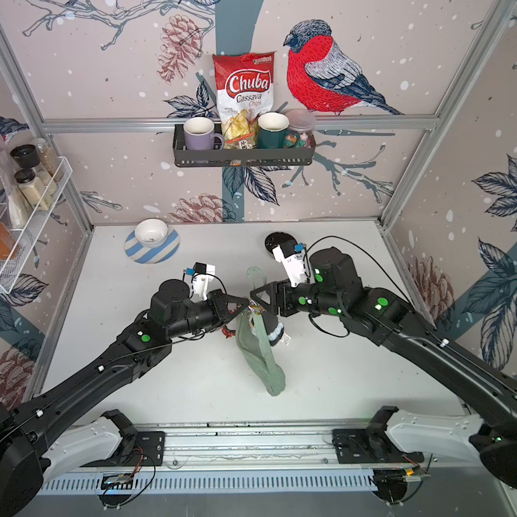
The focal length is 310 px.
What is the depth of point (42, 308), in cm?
98.6
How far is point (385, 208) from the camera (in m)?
1.230
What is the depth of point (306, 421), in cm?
80.6
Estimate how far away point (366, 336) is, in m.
0.501
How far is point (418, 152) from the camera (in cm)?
103.0
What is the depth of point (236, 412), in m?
0.804
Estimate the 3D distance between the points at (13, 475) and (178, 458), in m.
0.444
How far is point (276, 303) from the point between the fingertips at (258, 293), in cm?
9.3
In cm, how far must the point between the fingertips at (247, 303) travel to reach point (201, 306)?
12.0
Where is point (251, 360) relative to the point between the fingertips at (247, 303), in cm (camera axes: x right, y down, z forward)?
1.3, 14.1, 3.1
